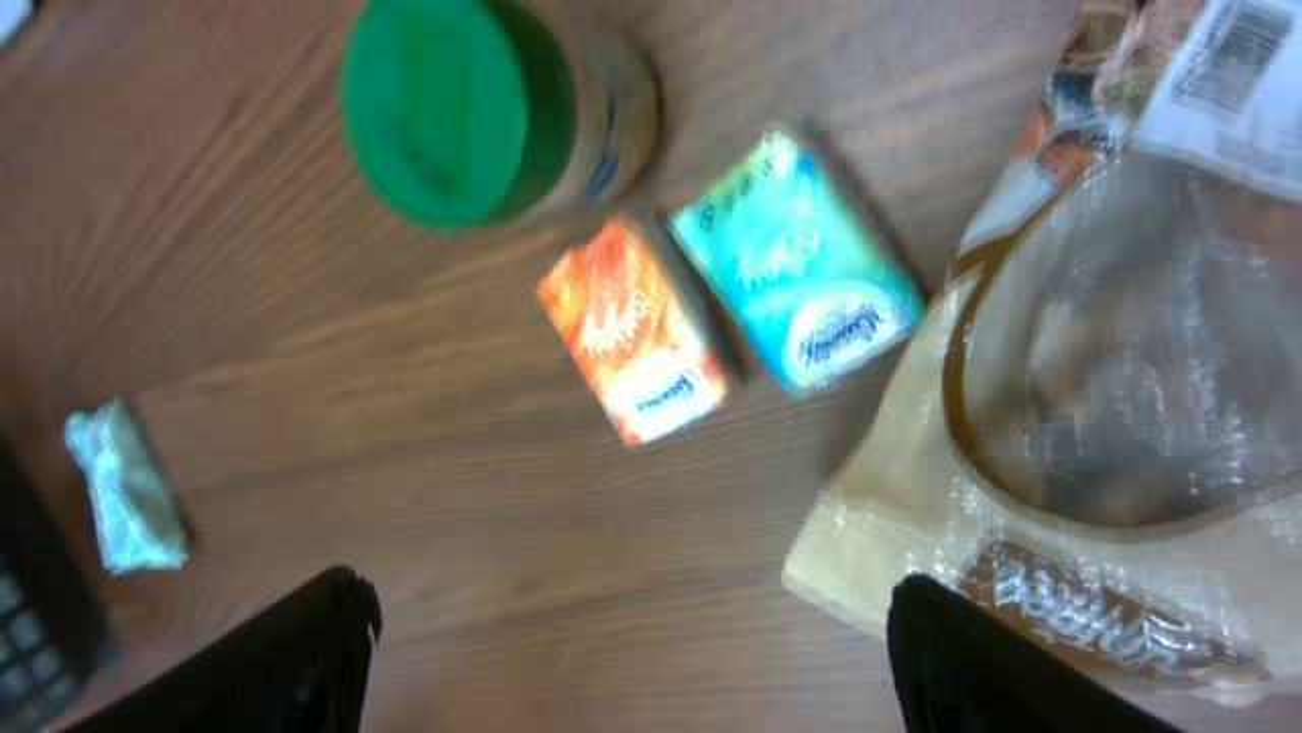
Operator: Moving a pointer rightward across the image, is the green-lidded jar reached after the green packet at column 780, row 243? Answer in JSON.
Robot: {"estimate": "no"}
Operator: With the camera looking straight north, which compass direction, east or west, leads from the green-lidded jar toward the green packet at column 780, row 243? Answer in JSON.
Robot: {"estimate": "east"}
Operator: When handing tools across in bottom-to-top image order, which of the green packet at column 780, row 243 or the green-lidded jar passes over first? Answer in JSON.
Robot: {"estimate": "the green packet"}
